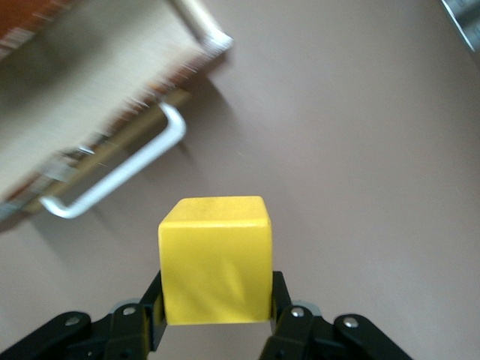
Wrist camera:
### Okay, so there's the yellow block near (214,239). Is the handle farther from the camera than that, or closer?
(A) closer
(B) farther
B

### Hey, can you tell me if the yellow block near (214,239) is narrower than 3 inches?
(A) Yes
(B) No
A

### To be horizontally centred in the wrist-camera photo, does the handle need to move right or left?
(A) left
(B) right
B

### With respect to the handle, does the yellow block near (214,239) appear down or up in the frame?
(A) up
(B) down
B

